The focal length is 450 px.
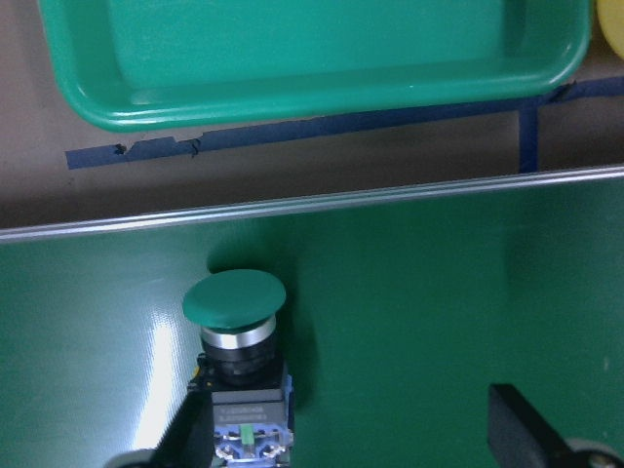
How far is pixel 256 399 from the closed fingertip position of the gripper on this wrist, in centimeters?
3.5

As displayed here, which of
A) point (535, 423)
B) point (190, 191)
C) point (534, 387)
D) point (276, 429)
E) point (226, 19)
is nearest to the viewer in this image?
point (535, 423)

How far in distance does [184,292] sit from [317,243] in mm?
60

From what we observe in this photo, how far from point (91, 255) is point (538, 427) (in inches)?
6.73

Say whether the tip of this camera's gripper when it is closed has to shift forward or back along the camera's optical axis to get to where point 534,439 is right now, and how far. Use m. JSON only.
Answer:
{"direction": "back", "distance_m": 0.046}

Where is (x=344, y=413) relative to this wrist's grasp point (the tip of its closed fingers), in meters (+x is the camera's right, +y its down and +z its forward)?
(0.001, 0.023, 0.046)

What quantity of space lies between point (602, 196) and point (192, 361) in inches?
7.32

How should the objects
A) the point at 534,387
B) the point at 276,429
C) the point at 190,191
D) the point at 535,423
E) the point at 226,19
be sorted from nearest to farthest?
1. the point at 535,423
2. the point at 276,429
3. the point at 534,387
4. the point at 226,19
5. the point at 190,191

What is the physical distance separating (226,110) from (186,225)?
6.3 cm

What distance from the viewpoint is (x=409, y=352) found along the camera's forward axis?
0.199 metres

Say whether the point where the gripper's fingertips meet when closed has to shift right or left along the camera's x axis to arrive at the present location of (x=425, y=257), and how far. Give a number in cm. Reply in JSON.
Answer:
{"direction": "right", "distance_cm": 3.4}

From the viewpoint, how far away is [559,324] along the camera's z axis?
19.6cm

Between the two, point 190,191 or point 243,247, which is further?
point 190,191

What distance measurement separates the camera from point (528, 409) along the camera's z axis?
12.6 cm

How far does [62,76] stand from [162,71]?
46 millimetres

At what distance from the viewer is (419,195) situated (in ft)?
0.598

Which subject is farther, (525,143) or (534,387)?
(525,143)

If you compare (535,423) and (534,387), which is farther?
(534,387)

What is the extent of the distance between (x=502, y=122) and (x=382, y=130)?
65mm

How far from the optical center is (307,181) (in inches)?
9.78

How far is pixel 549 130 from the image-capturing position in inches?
9.61

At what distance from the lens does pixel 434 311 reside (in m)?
0.194

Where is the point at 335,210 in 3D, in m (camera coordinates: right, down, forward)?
(0.007, -0.008, 0.183)

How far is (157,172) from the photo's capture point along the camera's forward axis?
246 millimetres

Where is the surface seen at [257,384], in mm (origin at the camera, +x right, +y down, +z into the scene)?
(-23, 58, 171)

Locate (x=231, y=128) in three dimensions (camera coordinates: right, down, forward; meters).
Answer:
(-0.046, -0.055, 0.240)

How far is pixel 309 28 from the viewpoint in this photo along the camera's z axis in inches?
8.96
